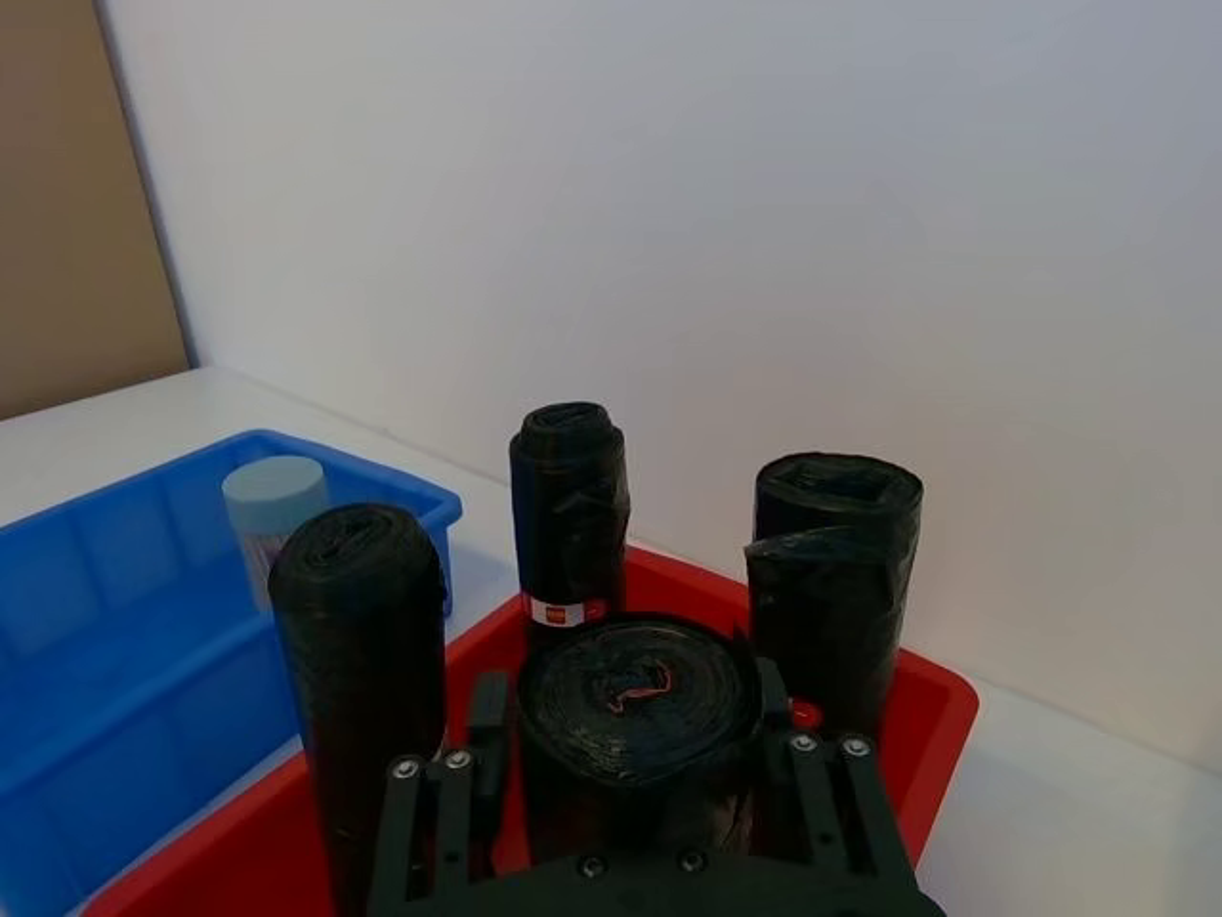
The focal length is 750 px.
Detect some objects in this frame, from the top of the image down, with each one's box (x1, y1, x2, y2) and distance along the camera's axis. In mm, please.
1. blue plastic bin: [0, 430, 462, 917]; 377 mm
2. red plastic bin: [84, 548, 978, 917]; 235 mm

